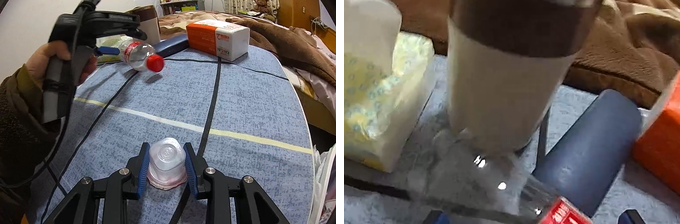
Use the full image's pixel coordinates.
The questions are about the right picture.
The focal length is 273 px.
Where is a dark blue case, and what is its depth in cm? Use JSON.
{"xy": [589, 151], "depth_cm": 19.4}
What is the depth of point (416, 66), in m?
0.167
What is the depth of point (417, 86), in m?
0.167
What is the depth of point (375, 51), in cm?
13.7
